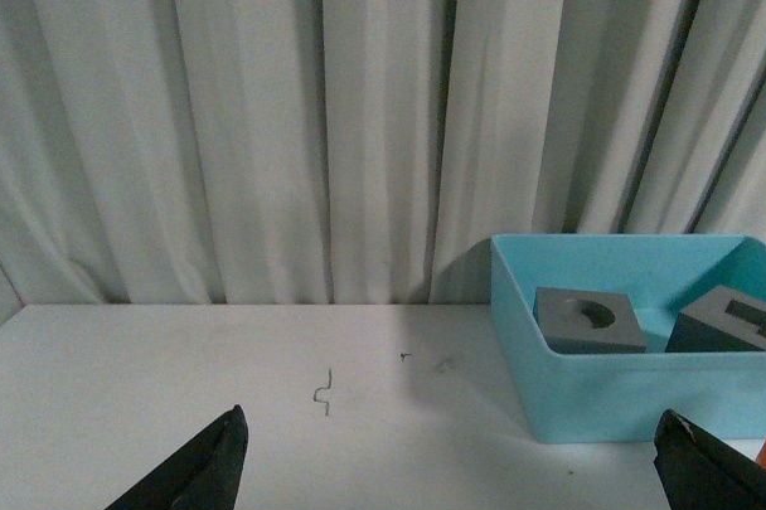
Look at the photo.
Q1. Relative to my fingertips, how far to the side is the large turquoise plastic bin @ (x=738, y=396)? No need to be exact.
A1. Right: 274 mm

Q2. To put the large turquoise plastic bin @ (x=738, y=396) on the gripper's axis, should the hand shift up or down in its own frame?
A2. Down

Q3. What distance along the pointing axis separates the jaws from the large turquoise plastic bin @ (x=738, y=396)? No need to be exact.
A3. Roughly 241 mm

